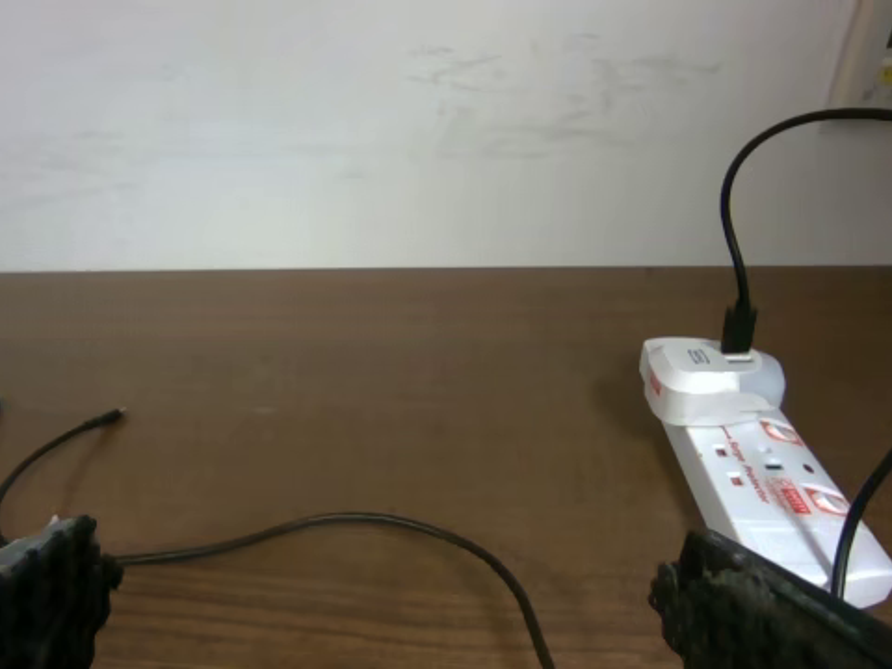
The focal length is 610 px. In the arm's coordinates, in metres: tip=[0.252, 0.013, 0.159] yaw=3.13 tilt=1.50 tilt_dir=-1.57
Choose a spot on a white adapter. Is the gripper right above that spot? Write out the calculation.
White adapter: pixel (772, 502)
Where the gripper would land: below the picture
Offset right in the picture ≈ 0.174 m
Offset up in the picture ≈ 0.151 m
Picture right, in the arm's axes = (cos(yaw), sin(yaw)) = (cos(3.13), sin(3.13)) = (-1.000, 0.012)
Picture up, in the arm's axes = (-sin(yaw), cos(yaw)) = (-0.012, -1.000)
Move = offset right * picture right + offset up * picture up = 0.174 * (-1.000, 0.012) + 0.151 * (-0.012, -1.000) = (-0.176, -0.149) m
Target = tip + move = (0.252, 0.013) + (-0.176, -0.149) = (0.076, -0.136) m
Length of the move = sqrt((-0.176)^2 + (-0.149)^2) = 0.231 m
Lined up (within 0.02 m)? 0.231 >= 0.02, so no
